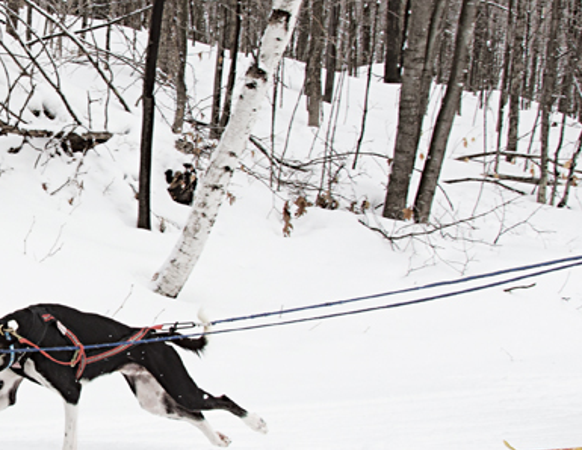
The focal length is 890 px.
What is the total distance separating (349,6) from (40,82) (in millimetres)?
14839

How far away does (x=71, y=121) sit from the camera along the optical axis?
1254cm

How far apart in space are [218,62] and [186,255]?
22.9 ft

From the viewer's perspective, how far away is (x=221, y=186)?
350 inches

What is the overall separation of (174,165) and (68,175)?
175 cm

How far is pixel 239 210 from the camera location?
41.3 ft

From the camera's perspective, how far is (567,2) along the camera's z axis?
70.1ft

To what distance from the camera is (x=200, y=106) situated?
17.4 m

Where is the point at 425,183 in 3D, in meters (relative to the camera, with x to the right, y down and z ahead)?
(1.81, -0.57, 12.77)

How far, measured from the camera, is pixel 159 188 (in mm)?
12577

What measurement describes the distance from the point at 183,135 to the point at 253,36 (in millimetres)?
4650

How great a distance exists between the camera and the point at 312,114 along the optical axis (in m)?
18.4

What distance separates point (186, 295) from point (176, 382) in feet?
14.8

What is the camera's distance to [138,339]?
190 inches

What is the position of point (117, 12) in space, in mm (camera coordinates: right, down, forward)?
(-4468, -5449, 22610)

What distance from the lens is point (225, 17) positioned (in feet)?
50.7

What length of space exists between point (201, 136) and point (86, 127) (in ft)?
9.74

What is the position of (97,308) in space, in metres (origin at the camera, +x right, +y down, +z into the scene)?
(-1.83, 0.79, 8.21)
